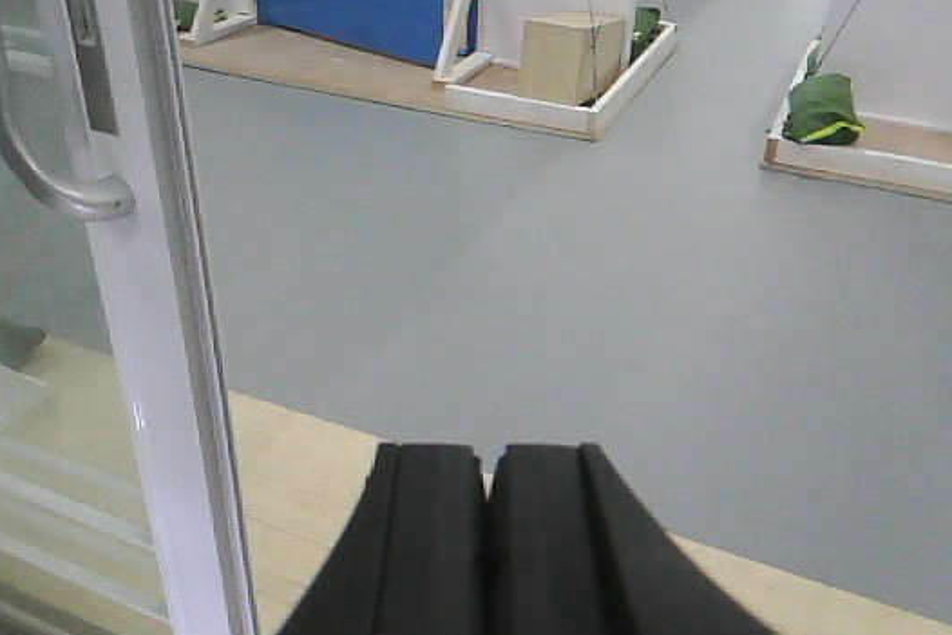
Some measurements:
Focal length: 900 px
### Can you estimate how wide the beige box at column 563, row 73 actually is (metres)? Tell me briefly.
The beige box at column 563, row 73 has a width of 0.29 m.

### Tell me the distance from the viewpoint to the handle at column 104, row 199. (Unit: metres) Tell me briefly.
The distance between the lens and the handle at column 104, row 199 is 0.62 m.

